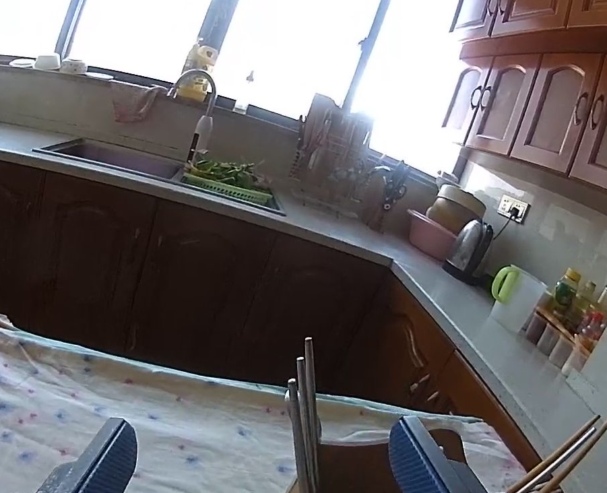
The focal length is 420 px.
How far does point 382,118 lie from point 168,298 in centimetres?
128.7

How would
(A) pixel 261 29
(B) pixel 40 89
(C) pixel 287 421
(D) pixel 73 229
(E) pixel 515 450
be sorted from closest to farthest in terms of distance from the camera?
1. (C) pixel 287 421
2. (E) pixel 515 450
3. (D) pixel 73 229
4. (B) pixel 40 89
5. (A) pixel 261 29

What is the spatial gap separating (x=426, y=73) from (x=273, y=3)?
2.535 ft

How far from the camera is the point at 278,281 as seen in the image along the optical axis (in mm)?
1241

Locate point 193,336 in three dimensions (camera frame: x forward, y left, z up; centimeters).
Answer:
(125.5, 34.5, -28.0)

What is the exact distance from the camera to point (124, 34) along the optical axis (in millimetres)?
1584

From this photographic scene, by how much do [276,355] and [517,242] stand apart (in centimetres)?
102.7

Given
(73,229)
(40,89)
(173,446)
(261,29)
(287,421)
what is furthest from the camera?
(261,29)

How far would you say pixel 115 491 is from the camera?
83 mm

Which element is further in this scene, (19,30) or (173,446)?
(19,30)

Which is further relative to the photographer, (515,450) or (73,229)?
(73,229)

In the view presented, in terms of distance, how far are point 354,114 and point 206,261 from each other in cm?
81.8

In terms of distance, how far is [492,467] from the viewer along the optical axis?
49.2 cm

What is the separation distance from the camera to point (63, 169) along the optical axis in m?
1.019

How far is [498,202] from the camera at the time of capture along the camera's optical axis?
167.7 cm

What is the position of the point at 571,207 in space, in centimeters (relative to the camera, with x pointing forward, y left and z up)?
(126.8, -96.2, 17.9)

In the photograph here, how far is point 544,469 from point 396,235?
1.533 m

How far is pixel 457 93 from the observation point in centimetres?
166.9

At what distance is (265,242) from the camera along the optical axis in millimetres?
1196

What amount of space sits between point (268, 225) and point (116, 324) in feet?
1.869

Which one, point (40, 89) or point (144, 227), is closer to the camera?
point (144, 227)

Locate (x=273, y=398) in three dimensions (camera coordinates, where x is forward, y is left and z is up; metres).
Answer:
(0.464, 0.034, -0.177)

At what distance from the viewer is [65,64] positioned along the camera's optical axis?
1.450m
